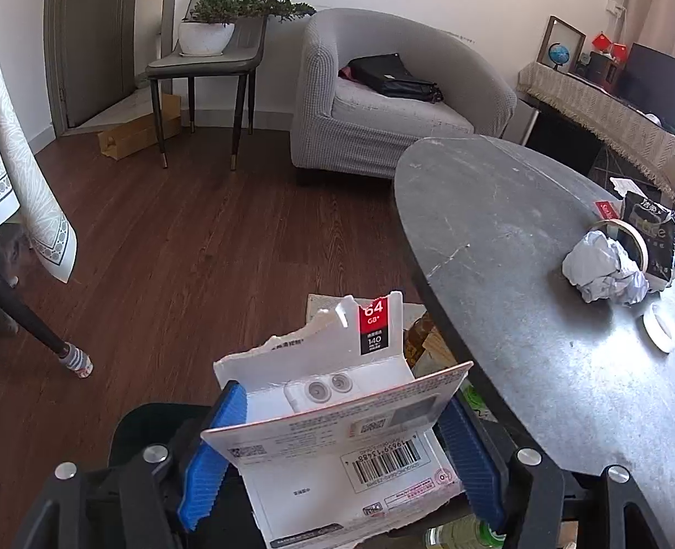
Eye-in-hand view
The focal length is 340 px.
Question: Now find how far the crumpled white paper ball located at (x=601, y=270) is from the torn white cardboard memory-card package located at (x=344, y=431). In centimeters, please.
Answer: about 17.5 centimeters

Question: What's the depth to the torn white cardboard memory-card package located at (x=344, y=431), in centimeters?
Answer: about 9.5 centimeters

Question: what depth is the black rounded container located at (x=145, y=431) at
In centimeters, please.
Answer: about 31.5 centimeters

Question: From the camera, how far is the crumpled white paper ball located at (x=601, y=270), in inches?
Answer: about 6.2 inches

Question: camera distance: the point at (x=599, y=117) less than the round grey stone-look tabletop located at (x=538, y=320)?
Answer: no

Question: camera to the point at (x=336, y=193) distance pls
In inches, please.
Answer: about 47.9 inches

